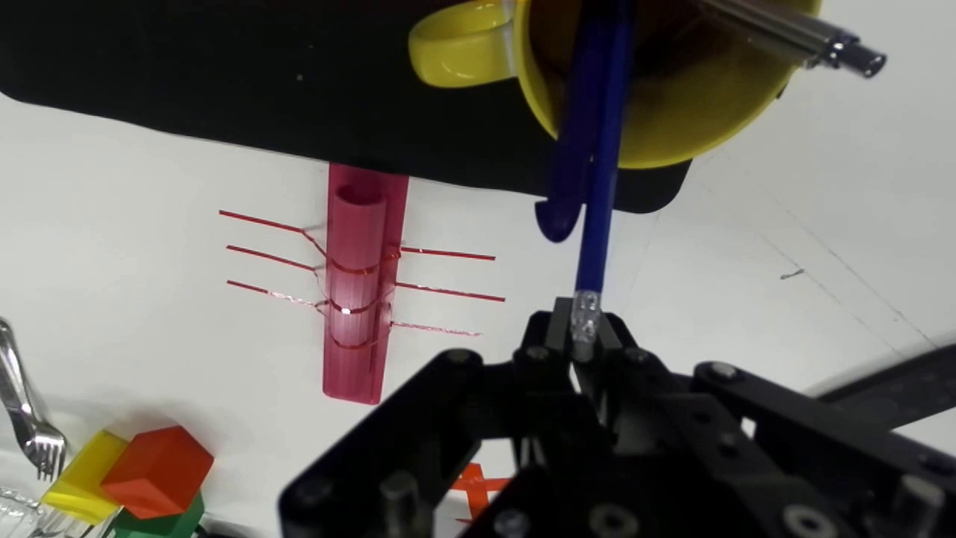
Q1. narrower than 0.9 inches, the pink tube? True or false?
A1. false

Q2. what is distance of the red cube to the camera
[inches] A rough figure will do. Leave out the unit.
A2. 16

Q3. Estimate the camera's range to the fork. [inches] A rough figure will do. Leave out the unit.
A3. 18

